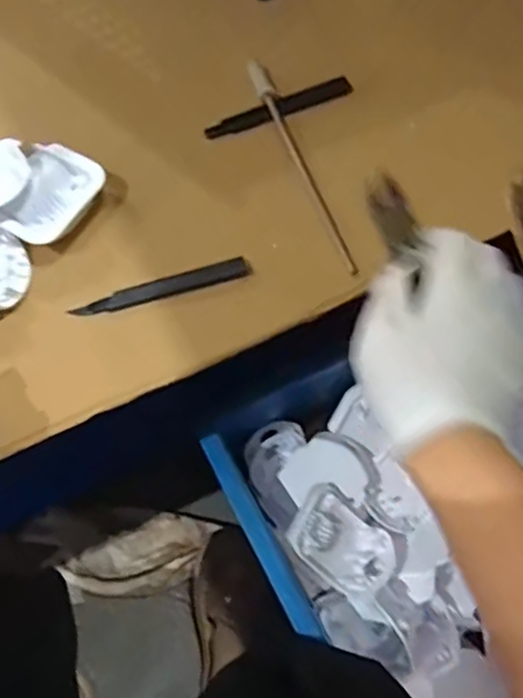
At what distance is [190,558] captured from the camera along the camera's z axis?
80.7cm

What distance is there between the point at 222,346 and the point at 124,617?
0.473 metres

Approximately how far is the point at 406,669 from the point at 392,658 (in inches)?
0.74

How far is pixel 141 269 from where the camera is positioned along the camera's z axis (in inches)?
21.19

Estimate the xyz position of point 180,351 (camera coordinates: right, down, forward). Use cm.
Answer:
(-6.3, 0.2, 50.9)

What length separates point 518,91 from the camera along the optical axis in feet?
1.883

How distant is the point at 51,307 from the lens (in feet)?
1.766

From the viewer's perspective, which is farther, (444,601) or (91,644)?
(91,644)

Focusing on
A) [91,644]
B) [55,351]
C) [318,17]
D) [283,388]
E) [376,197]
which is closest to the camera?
[376,197]

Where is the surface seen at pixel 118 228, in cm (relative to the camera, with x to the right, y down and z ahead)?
(-12.2, -10.3, 55.9)

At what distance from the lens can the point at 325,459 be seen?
70.3 centimetres

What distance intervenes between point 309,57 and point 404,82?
0.301 ft

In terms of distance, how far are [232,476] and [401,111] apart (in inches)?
14.92

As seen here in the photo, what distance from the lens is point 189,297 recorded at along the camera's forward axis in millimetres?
529

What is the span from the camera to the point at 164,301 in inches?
20.87

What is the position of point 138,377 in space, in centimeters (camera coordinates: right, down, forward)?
(-9.5, 2.2, 50.4)

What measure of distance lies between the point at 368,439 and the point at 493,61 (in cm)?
40.9

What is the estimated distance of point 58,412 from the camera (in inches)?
19.85

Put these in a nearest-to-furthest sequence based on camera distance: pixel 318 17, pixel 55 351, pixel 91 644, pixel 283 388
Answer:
1. pixel 55 351
2. pixel 318 17
3. pixel 283 388
4. pixel 91 644

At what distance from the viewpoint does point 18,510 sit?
851mm

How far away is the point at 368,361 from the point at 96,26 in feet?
1.555

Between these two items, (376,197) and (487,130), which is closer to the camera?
(376,197)

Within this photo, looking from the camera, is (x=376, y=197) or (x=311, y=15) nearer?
(x=376, y=197)
